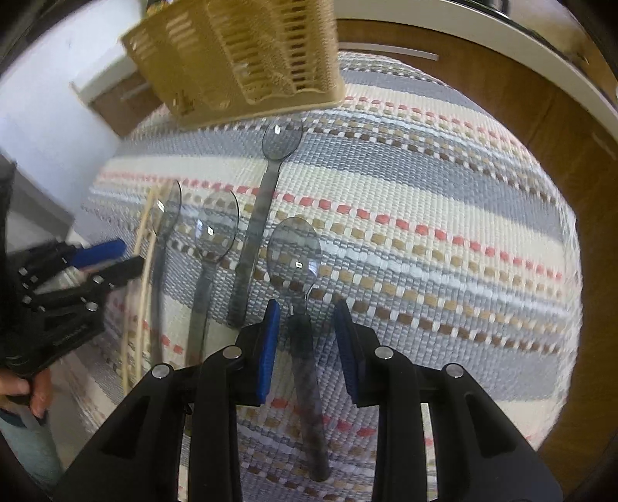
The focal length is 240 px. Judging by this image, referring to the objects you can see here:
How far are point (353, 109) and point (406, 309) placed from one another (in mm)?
174

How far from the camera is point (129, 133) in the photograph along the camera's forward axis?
0.454 metres

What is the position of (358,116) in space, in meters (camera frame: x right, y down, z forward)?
(0.044, -0.117, 0.180)

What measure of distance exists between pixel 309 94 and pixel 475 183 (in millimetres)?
157

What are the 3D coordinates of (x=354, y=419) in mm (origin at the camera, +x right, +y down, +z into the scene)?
(26, 93, 106)

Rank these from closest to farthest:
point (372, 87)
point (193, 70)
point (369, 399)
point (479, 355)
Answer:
point (369, 399) → point (479, 355) → point (193, 70) → point (372, 87)

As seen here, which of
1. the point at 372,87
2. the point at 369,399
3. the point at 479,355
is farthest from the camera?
the point at 372,87

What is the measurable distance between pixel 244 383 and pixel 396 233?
119mm

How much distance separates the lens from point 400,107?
17.9cm

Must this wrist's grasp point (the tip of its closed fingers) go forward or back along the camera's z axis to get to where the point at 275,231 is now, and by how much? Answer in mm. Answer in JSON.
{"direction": "forward", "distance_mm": 25}

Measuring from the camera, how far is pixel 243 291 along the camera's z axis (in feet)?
0.470

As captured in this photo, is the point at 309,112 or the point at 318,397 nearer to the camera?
the point at 318,397

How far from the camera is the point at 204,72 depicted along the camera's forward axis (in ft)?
0.485

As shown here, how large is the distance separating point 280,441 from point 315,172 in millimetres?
181

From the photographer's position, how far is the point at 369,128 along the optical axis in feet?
0.569

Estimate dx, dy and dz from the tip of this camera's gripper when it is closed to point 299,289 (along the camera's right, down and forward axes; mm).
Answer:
(-6, -14, 9)

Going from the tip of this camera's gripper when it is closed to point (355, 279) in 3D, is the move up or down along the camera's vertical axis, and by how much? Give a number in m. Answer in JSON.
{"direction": "up", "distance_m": 0.020}

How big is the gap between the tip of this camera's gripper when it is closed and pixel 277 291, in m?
0.025

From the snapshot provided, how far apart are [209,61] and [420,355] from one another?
26.1cm

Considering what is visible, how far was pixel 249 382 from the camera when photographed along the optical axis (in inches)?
2.54

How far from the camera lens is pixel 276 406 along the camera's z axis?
115 millimetres

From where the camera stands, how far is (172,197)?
185 millimetres

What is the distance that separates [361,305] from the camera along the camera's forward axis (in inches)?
5.06

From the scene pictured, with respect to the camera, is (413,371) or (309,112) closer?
(413,371)

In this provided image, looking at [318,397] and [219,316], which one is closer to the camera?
[318,397]

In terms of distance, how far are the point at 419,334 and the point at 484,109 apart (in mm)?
387

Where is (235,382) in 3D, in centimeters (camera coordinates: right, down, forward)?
(-2.3, 4.1, 6.4)
